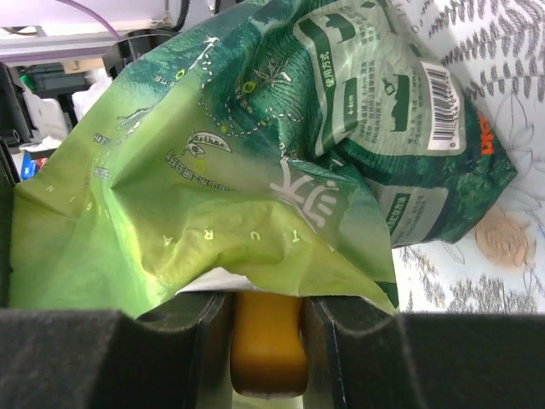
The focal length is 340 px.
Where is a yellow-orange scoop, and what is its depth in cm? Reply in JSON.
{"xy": [267, 353], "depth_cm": 8.2}
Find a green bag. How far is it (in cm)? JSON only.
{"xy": [288, 136], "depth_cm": 13.1}
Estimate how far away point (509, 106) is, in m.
0.151
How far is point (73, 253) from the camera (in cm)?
14.9
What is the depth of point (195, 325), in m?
0.062
